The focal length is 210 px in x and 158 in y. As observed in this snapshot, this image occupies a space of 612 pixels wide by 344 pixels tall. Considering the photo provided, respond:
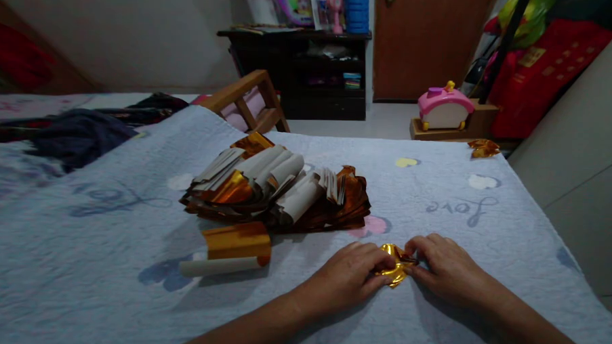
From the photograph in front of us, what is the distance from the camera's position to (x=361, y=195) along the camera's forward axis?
0.331 meters

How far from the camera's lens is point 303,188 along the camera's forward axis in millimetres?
328

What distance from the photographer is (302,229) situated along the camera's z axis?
34.9cm

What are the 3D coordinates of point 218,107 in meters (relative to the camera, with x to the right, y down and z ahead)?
(-0.220, -0.227, 0.715)

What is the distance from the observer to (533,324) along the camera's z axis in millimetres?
118

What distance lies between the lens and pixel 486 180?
0.363 metres

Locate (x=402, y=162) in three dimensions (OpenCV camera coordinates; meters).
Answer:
(0.224, -0.034, 0.467)

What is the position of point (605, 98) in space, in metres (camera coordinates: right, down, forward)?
(0.924, -0.330, 0.460)

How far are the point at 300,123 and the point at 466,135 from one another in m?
1.315

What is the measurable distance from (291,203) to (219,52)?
2.743 meters

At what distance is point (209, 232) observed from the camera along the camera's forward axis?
37.7 cm

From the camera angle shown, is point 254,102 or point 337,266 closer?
point 337,266

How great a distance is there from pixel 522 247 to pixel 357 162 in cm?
38.3

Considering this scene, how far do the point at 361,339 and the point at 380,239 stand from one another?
6.36 inches

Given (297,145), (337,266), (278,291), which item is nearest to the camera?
(337,266)

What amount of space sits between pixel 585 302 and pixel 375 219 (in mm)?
322

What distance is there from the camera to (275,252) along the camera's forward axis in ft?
1.082

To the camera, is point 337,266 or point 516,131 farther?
point 516,131

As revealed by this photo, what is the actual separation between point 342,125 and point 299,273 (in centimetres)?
187.0

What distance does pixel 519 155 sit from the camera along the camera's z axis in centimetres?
77.3

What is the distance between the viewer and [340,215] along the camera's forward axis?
341 mm

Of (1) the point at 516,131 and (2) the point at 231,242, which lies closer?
(2) the point at 231,242

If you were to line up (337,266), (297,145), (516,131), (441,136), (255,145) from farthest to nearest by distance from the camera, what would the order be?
(441,136), (516,131), (297,145), (255,145), (337,266)
